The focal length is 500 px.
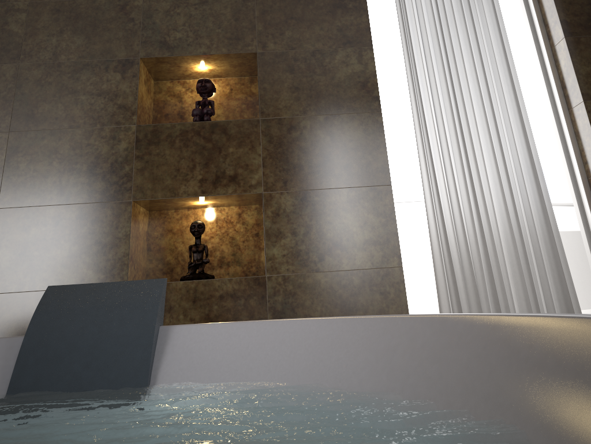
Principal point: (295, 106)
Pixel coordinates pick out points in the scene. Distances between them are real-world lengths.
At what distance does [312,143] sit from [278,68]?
1.39 ft

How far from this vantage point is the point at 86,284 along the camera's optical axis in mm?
1391

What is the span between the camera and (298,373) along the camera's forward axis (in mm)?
1049

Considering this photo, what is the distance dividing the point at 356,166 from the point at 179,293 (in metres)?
0.95

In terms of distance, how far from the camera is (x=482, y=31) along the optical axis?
8.42ft

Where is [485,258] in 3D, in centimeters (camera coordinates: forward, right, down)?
(211, 81, 64)

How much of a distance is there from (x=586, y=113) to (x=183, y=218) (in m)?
2.05

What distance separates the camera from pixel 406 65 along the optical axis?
246 centimetres

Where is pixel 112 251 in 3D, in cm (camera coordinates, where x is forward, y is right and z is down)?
(215, -79, 62)

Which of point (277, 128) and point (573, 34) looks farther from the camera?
point (573, 34)

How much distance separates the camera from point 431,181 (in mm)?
2230

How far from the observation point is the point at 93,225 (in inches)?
86.3

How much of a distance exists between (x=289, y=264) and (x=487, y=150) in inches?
41.1

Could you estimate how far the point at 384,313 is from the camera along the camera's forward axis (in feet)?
6.84

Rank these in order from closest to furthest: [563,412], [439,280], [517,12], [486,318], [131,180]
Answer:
[563,412], [486,318], [439,280], [131,180], [517,12]

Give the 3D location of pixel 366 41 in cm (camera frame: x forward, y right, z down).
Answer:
(255, 36, -34)

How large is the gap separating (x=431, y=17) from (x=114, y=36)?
1.62m

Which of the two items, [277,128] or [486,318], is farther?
[277,128]

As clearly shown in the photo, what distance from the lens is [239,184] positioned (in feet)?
7.45

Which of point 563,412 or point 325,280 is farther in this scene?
point 325,280

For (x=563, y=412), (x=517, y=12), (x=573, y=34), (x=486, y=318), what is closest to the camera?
(x=563, y=412)

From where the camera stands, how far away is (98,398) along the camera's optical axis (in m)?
1.02

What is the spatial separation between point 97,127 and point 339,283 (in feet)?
4.33
